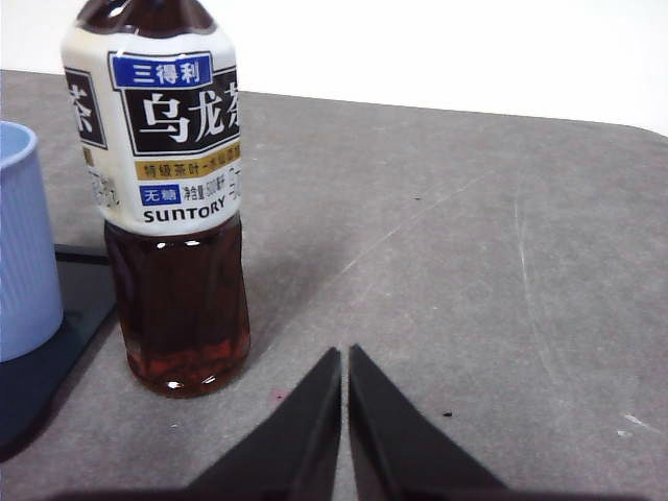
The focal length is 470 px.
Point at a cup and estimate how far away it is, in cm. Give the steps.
Position in the image: (31, 303)
Opposite edges: (31, 130), (31, 350)
Size in pixels = 350 − 130 = 220 px
Physical size ≈ 11.6 cm
Distance = focal length × physical size ÷ size in pixels = 470 × 11.6 ÷ 220 = 24.8 cm
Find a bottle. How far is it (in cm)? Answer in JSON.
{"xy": [149, 63], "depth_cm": 15.7}
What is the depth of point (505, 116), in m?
0.69
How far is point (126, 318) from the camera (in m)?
0.23
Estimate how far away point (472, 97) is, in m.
0.67
